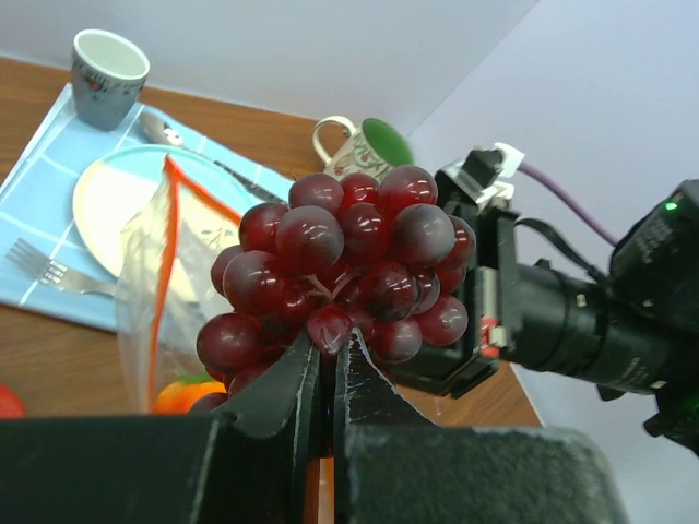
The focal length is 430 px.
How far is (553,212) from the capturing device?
72.9 centimetres

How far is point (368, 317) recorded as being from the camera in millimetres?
136

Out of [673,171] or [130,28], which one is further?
[673,171]

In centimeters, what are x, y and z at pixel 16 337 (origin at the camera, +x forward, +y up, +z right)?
(34.1, -5.9, -27.5)

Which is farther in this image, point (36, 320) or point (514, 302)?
point (36, 320)

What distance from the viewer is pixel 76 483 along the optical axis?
3.0 cm

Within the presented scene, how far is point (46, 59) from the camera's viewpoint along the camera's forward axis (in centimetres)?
48.6

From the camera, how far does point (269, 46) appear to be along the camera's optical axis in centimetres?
58.9

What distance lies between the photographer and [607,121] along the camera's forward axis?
65.7 centimetres

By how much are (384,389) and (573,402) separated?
76.4cm

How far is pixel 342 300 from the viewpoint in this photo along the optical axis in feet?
0.447

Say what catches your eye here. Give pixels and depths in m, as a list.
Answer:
- grapes [341, 273]: 0.134 m
- plate [110, 197]: 0.440 m
- fork [44, 273]: 0.369 m

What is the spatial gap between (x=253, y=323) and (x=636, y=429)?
2.450 ft

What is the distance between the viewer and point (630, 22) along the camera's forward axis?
2.051ft

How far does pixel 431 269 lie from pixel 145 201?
1.373ft

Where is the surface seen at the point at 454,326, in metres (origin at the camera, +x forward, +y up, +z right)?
(0.149, -0.021, 0.034)

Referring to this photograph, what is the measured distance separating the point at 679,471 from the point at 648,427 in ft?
1.769

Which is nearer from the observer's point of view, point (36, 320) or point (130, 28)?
point (36, 320)
